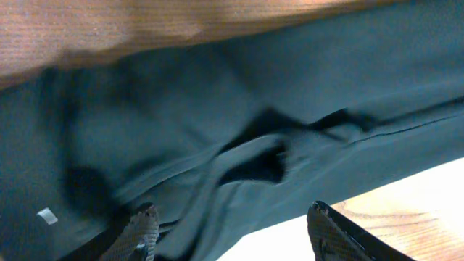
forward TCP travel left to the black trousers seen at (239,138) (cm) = 9
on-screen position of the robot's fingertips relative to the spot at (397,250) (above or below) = above
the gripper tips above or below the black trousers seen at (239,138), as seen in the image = below
